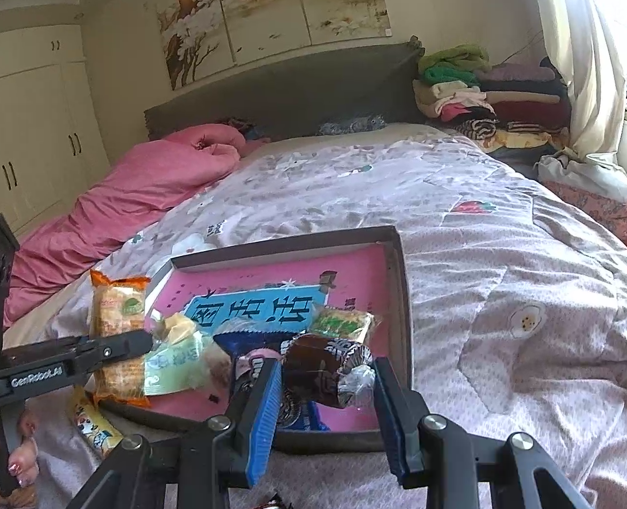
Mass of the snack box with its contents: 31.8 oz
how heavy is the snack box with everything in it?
The snack box with its contents is 31.8 oz.
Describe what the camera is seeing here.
A gripper is holding a brown wrapped item over an open box of packaged snacks on a bed, with folded clothes and a pink blanket in the background.
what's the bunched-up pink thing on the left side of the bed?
A pink blanket or comforter
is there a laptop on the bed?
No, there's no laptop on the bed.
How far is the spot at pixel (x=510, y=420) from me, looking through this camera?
~13.4 centimetres
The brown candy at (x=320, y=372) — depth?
~10.8 centimetres
